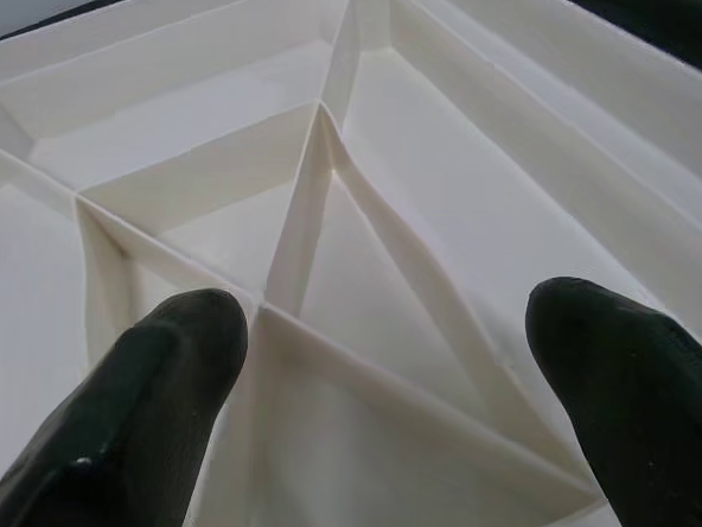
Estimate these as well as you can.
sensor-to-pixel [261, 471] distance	12.0 centimetres
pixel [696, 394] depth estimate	6.1 centimetres
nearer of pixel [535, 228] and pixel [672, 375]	pixel [672, 375]
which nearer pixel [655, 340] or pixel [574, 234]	pixel [655, 340]
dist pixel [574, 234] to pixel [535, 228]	1.2 centimetres
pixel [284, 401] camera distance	12.8 centimetres
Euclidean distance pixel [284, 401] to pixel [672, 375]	9.1 centimetres
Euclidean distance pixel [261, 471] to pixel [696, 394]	9.6 centimetres
